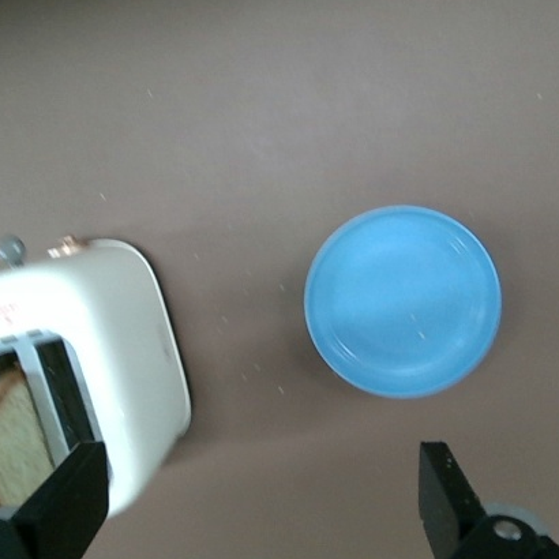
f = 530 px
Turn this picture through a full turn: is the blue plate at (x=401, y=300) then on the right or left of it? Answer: Right.
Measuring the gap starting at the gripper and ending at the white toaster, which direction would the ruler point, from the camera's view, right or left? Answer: Left.
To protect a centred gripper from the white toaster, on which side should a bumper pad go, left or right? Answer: Left.
